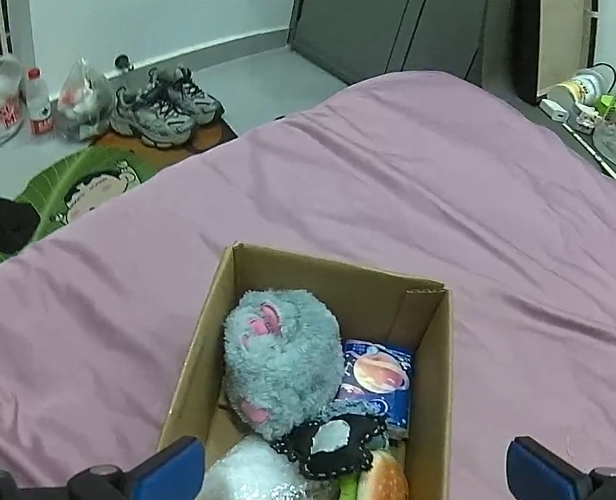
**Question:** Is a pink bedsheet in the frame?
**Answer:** Yes.

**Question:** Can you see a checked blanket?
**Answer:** No.

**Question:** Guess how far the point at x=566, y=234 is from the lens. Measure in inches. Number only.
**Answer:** 21.0

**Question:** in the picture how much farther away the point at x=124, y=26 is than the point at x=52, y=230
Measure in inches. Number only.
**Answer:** 9.9

